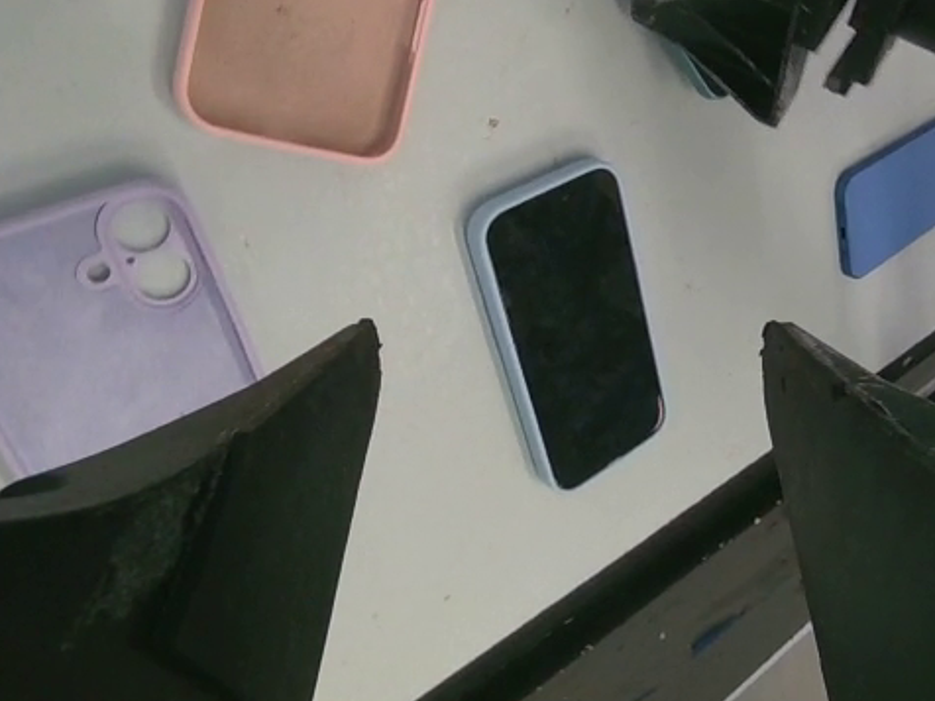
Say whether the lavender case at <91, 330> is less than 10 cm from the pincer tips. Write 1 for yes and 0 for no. 0
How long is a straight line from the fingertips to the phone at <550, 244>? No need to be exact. Distance is 0.18 m.
